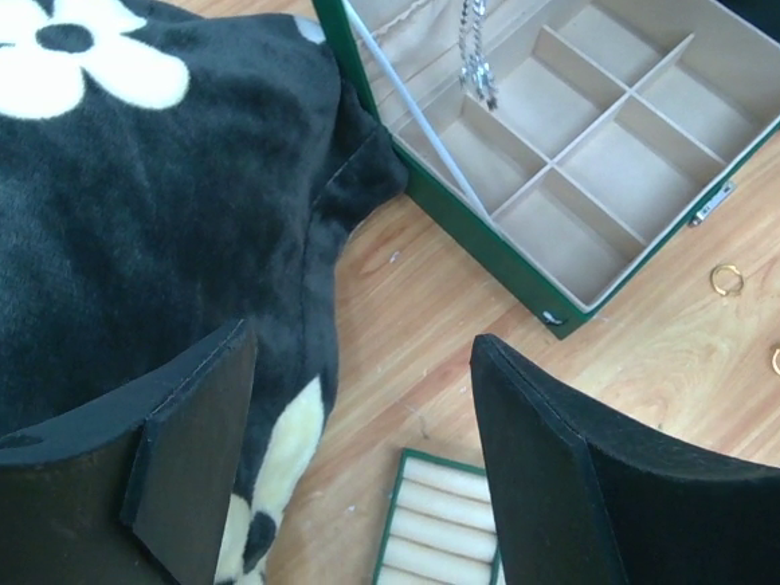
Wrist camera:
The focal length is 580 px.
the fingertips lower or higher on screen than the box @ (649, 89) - Lower.
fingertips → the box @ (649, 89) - 0.385 m.
